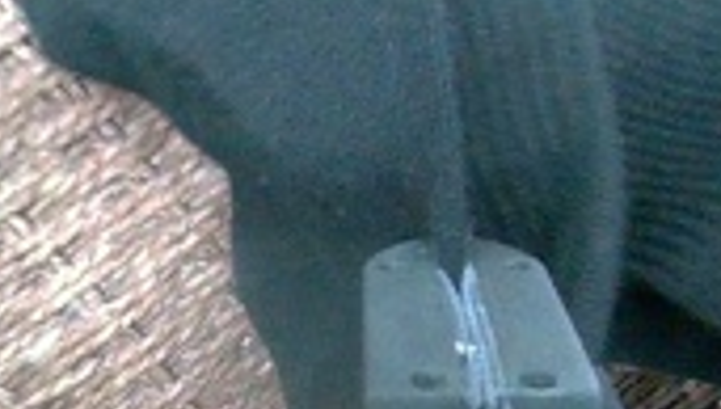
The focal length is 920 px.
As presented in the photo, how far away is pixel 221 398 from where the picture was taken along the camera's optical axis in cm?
20.7

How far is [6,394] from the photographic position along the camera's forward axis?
200 mm

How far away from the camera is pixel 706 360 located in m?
0.15

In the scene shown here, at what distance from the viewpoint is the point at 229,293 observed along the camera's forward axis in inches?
8.14

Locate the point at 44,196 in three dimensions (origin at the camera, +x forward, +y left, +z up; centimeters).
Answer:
(20.0, 6.9, 0.2)

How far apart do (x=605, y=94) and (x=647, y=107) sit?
18 millimetres

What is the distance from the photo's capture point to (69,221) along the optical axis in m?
0.20

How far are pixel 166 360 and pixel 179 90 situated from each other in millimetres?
65

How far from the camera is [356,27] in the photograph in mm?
155

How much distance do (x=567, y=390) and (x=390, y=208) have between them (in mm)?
66

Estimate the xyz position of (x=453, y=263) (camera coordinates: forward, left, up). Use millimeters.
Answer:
(114, -12, -7)

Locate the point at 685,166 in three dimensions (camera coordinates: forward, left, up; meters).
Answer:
(0.157, -0.056, 0.006)

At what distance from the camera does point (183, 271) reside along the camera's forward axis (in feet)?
0.67

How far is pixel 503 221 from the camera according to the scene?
153mm

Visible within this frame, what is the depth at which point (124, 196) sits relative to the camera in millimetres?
203
